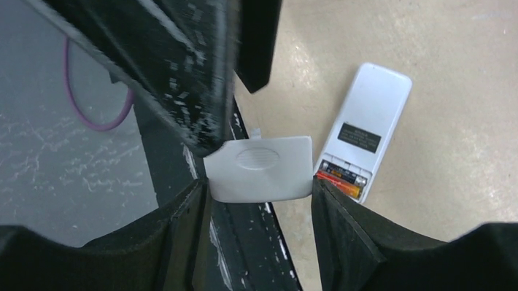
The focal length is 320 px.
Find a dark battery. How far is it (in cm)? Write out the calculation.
Position in the image: (328, 167)
Edges: (321, 164), (365, 183)
Size in the image = sqrt((365 - 321)**2 + (183 - 164)**2) = 48 px
Physical size ~ 4.4 cm
Depth = focal length * physical size / size in the image = 320 * 4.4 / 48 = 29.3 cm
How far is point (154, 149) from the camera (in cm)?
34.2
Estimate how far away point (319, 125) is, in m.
0.322
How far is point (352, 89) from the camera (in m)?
0.307
